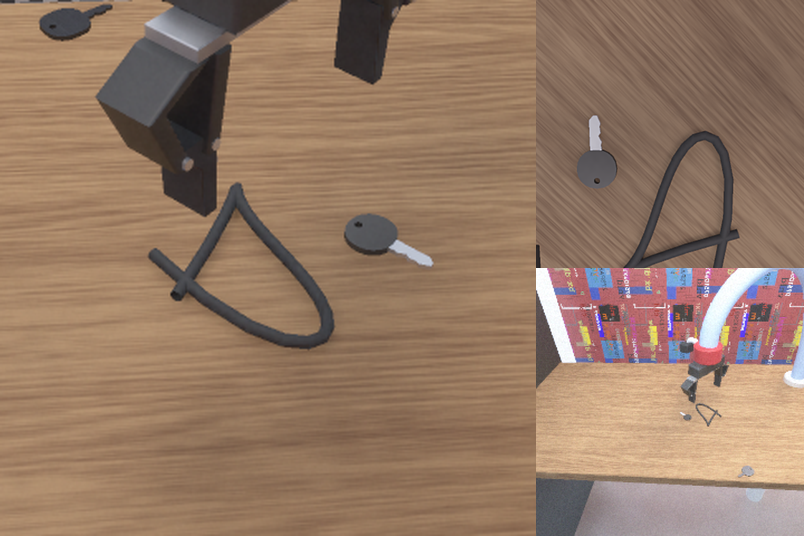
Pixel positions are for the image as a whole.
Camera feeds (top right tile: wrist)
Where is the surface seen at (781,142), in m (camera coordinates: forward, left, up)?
(0.197, -0.072, -0.006)

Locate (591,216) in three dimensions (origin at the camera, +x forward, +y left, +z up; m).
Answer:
(0.204, 0.052, -0.054)

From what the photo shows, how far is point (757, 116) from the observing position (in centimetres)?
19.6

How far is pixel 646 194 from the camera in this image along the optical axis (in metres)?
0.202

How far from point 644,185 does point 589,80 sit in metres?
0.075

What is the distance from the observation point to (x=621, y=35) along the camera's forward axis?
0.190m

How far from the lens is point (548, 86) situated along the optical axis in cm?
19.4

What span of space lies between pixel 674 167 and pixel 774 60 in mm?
91

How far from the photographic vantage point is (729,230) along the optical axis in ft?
0.663

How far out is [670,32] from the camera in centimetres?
19.0

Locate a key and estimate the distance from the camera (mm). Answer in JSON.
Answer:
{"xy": [596, 160], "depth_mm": 196}

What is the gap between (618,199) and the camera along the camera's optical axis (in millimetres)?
203

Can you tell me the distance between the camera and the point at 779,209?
203 mm
